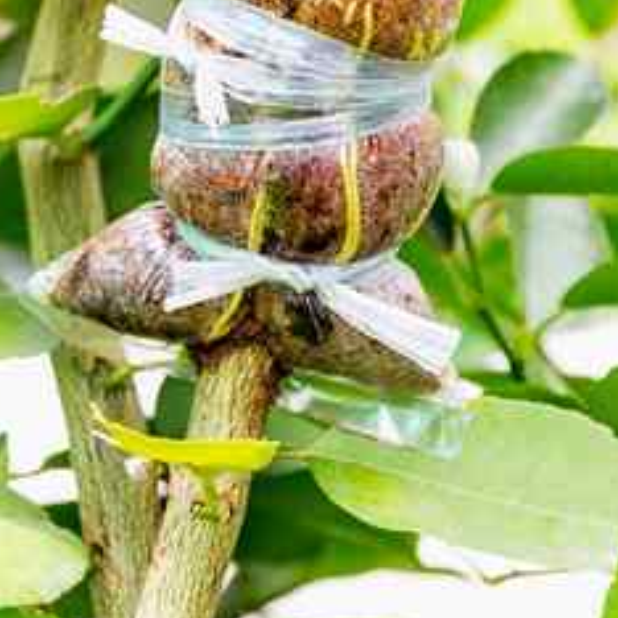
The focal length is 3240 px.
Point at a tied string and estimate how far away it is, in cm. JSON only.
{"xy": [320, 283], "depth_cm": 66.6}
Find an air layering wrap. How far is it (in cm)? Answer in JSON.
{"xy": [289, 136], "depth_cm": 66.0}
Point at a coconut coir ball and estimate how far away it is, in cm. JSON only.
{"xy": [355, 9], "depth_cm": 65.0}
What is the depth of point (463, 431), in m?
0.693
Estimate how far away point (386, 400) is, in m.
0.702
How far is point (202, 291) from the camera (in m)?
0.667
